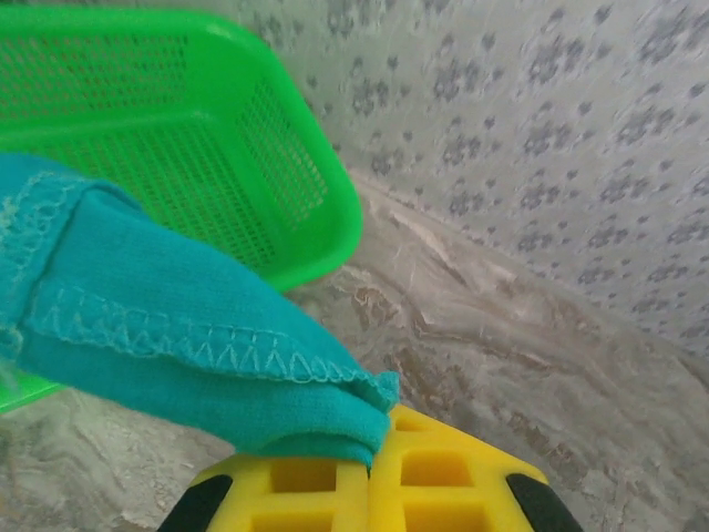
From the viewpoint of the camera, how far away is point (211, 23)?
0.38 metres

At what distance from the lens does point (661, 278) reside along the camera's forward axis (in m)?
0.59

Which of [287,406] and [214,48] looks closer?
[287,406]

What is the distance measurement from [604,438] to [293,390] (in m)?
0.60

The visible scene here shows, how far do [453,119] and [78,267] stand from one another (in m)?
0.43

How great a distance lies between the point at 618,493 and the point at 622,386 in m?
0.14

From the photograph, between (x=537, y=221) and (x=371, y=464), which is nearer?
(x=371, y=464)

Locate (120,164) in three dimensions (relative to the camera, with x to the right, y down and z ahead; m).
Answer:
(-0.217, -0.092, 0.390)

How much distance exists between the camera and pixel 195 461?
33.0cm

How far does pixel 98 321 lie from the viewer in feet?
0.20

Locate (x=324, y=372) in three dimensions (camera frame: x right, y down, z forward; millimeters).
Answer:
(-5, 16, 64)

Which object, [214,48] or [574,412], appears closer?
[214,48]

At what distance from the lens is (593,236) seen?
21.56 inches

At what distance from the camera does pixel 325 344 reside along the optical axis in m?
0.07

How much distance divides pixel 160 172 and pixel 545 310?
1.627ft

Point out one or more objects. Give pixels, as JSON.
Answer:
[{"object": "green mesh basket", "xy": [222, 156]}]

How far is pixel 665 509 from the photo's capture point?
53.7 centimetres

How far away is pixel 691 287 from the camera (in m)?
0.59
